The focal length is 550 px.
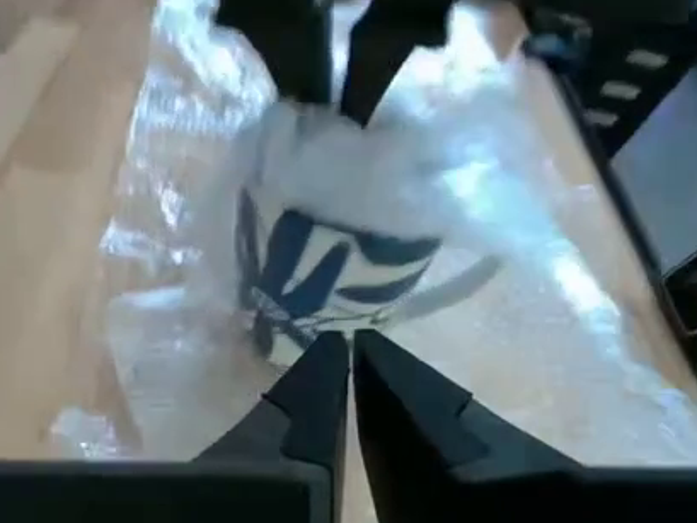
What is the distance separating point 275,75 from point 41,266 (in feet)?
0.513

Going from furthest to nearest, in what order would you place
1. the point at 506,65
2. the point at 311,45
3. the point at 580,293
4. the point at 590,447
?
1. the point at 506,65
2. the point at 580,293
3. the point at 590,447
4. the point at 311,45

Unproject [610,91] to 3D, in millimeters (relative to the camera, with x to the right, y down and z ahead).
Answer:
(320, -210, 720)

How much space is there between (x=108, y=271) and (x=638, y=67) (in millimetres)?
680

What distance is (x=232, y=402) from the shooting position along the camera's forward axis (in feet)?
0.784

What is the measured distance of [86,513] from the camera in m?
0.035

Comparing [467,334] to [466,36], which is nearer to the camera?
[467,334]

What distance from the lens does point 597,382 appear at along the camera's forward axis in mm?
309

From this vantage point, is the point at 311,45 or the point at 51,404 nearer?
the point at 311,45

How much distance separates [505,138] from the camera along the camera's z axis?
1.446ft

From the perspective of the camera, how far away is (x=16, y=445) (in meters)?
0.201

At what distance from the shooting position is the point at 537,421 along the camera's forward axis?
0.282 metres

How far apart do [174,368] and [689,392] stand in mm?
276

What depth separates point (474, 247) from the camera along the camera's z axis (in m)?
0.350

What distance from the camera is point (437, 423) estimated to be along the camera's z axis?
2.76 inches

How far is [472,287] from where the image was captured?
1.075 ft

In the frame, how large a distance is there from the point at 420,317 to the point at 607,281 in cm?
13.8

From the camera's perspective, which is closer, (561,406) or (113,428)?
(113,428)

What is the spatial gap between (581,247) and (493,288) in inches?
3.35

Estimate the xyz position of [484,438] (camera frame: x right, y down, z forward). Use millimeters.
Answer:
(16, 21, 67)

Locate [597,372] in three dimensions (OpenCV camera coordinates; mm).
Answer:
(133, 60, 313)

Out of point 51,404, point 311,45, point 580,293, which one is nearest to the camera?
point 311,45
